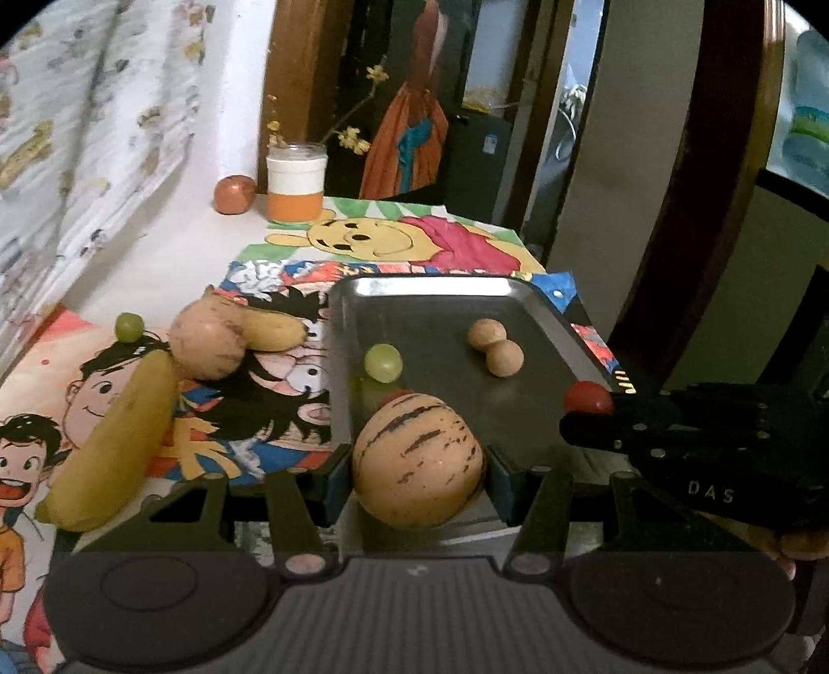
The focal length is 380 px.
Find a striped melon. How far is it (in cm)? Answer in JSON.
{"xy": [415, 462], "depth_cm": 12.2}
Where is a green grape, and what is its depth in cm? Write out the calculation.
Pixel: (384, 363)
Edge pixels: (363, 363), (402, 363)
Size in pixels = 402 - 363 = 39 px
Real size ≈ 2.5 cm
Distance from the camera = focal length * real size / size in pixels = 380 * 2.5 / 39 = 24.4 cm
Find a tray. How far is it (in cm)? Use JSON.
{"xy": [421, 314], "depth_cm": 33.5}
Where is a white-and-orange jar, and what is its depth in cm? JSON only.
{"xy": [295, 165], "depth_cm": 43.6}
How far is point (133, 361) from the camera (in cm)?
22.8
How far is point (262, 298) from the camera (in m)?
0.324
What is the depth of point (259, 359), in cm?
25.7
